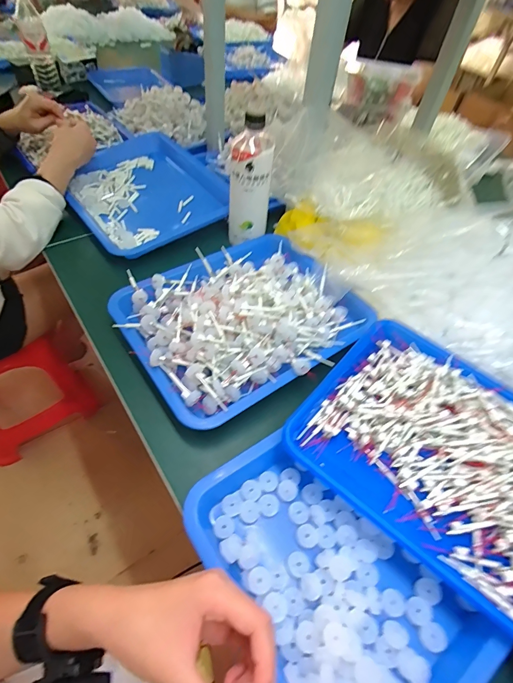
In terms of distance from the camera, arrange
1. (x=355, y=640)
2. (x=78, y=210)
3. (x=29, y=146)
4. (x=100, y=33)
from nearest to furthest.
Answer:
(x=355, y=640) < (x=78, y=210) < (x=29, y=146) < (x=100, y=33)

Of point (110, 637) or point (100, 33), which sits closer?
point (110, 637)

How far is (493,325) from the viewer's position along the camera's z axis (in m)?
0.45

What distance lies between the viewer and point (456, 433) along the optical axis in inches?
15.32

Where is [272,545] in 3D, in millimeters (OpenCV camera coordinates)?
(16, 204, 352)

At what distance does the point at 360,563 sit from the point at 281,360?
0.24 m

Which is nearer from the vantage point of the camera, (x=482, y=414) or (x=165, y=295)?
(x=482, y=414)

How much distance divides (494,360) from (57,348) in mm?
1032

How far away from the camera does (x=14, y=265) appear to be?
593 mm

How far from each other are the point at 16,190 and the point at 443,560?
2.517ft

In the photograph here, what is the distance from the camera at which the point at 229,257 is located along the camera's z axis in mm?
584

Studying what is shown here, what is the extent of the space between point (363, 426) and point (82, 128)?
2.576ft

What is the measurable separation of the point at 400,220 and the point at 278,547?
51.8 centimetres

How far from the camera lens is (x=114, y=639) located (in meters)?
0.24

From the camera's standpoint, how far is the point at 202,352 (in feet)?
1.45

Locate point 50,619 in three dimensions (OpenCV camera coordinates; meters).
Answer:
(-0.158, 0.213, 0.270)

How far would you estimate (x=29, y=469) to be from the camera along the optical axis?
112.9 cm

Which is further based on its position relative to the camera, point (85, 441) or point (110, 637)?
point (85, 441)

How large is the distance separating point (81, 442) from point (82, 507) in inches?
8.25

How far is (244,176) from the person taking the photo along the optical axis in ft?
1.81

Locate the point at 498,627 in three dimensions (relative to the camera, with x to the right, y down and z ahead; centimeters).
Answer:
(20.8, 24.6, 30.3)

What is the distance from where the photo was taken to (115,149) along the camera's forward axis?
81.8 centimetres

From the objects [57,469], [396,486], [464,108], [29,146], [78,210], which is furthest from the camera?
[464,108]
